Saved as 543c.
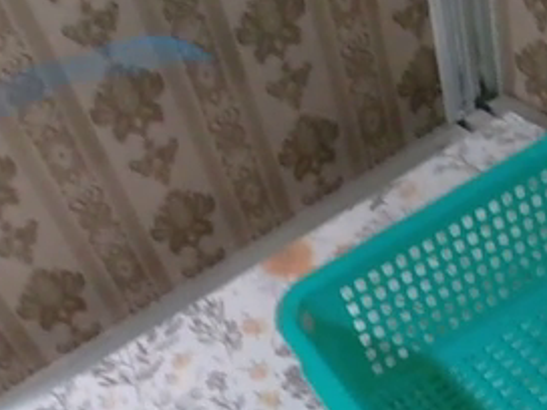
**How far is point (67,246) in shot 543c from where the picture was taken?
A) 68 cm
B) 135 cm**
A) 68 cm

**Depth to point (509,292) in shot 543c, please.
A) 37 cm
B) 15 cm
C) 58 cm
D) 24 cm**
C) 58 cm

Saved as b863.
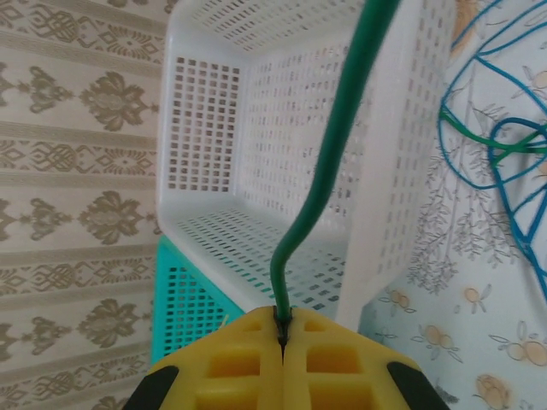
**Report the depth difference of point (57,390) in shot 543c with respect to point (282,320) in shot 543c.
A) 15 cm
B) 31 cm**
A) 15 cm

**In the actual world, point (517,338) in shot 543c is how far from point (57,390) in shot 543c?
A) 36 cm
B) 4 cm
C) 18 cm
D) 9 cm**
A) 36 cm

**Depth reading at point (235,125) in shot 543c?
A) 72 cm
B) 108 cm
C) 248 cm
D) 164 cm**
A) 72 cm

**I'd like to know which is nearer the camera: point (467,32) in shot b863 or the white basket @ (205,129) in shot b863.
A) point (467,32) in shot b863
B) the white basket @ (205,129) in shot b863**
A) point (467,32) in shot b863

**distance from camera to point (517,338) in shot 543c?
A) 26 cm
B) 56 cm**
B) 56 cm

